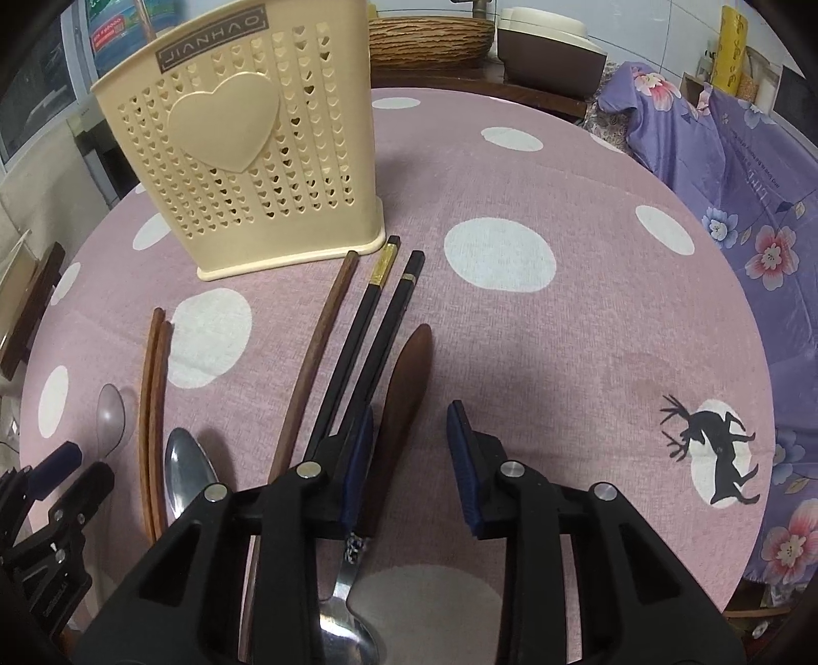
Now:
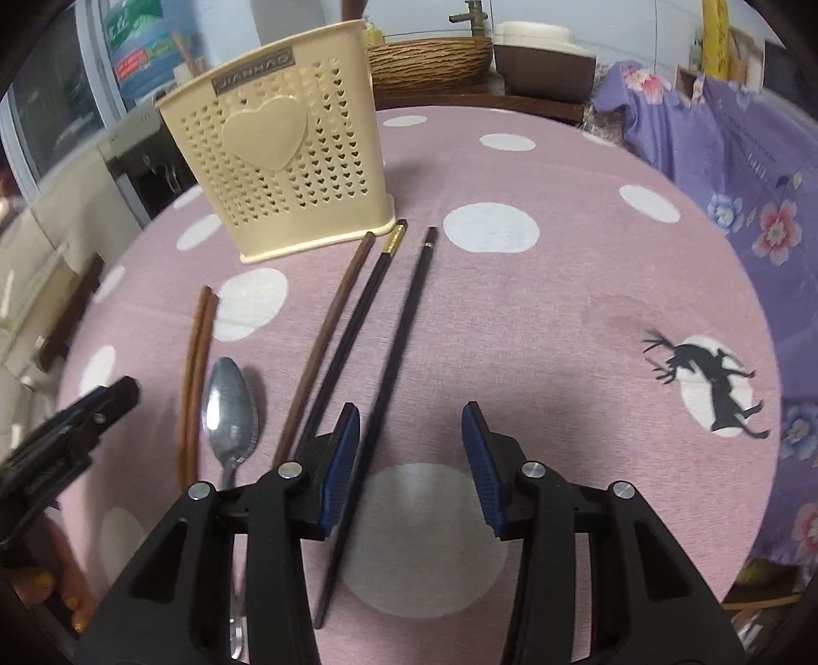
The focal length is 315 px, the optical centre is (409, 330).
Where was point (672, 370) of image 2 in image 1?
[685, 444]
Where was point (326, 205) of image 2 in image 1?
[300, 216]
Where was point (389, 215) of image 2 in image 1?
[378, 227]
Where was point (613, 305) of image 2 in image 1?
[635, 366]
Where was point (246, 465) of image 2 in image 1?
hidden
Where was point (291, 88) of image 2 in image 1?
[261, 61]
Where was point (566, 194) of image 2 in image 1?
[582, 213]
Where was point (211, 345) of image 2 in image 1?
[166, 392]
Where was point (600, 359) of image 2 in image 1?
[619, 437]
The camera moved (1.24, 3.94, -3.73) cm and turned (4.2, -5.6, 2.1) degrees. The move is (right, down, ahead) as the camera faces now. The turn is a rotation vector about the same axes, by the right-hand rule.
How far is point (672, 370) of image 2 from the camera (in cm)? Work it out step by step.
Match in image 1: (685, 444)
Lens distortion: too large to triangulate
Depth ≈ 12.8 cm
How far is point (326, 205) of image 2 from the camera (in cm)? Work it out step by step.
Match in image 1: (300, 216)
Lens distortion: too large to triangulate
Depth ≈ 20.3 cm
